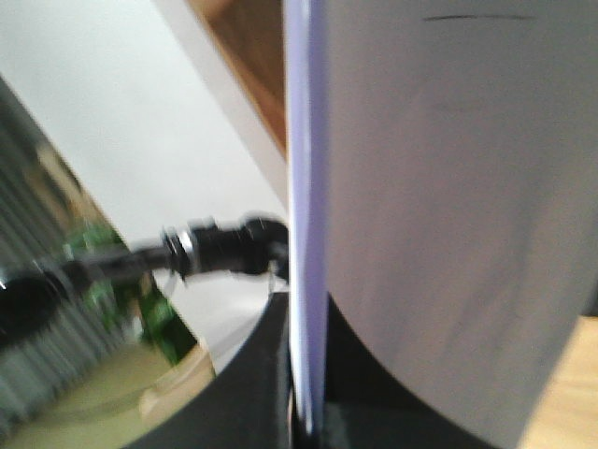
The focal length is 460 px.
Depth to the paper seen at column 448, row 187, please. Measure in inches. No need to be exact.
7
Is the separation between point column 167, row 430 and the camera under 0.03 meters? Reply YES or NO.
NO.
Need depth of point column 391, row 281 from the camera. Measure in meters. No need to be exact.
0.16
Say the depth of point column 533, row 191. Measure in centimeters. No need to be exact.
18
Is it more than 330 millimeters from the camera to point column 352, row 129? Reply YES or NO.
NO.
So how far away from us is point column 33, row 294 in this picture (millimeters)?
507
